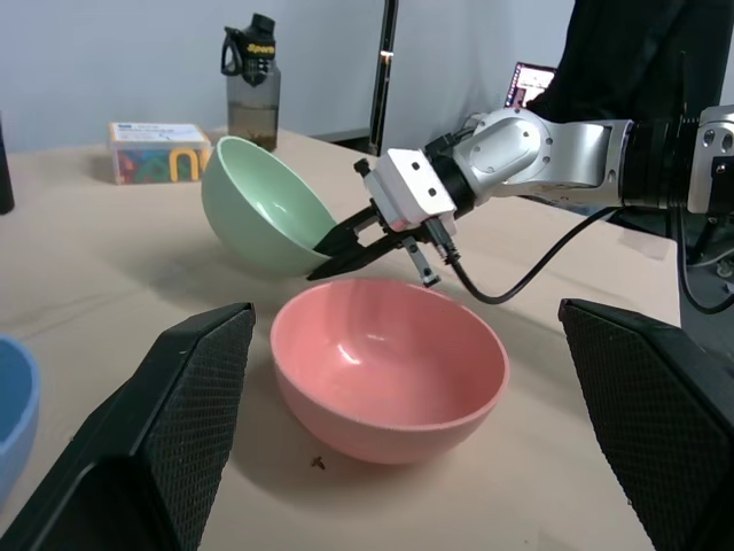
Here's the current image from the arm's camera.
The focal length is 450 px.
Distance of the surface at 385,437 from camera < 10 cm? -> no
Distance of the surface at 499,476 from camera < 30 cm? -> yes
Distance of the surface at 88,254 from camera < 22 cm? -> no
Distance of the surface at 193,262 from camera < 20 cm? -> no
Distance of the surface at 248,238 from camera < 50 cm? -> yes
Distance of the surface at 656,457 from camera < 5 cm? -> no
